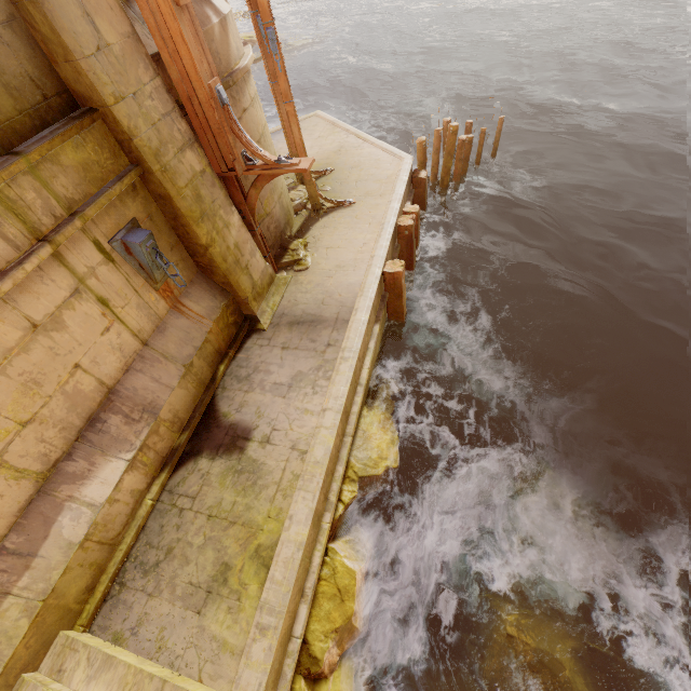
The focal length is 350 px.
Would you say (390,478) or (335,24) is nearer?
(390,478)

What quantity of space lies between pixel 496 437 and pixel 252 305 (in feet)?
18.5

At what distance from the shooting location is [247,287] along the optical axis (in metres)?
6.49

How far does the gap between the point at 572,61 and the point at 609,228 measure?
14.9 meters

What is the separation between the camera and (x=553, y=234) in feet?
34.7

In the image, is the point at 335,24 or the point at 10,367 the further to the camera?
the point at 335,24

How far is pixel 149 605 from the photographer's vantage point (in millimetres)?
4234

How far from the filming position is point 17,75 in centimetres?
358

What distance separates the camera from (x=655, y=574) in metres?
5.34

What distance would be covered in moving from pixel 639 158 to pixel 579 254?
233 inches

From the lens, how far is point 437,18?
28.6m

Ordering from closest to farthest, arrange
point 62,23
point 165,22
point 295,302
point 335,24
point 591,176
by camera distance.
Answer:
point 62,23, point 165,22, point 295,302, point 591,176, point 335,24

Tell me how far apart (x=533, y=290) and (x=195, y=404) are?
8.76 metres

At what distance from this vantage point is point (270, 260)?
7.49 meters

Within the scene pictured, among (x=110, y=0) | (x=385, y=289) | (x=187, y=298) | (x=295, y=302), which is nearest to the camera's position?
(x=110, y=0)

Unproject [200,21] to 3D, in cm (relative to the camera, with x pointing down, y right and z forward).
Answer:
(-489, -219, 521)

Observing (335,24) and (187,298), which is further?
(335,24)

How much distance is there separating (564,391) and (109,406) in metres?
8.44

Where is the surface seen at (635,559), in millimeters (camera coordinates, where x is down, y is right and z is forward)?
(3373, 4562, 5438)

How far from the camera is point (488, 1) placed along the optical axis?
1153 inches

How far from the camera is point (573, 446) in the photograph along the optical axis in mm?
6805

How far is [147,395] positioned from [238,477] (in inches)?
69.8

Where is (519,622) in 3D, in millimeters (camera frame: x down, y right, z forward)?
(3914, 2464, 4883)
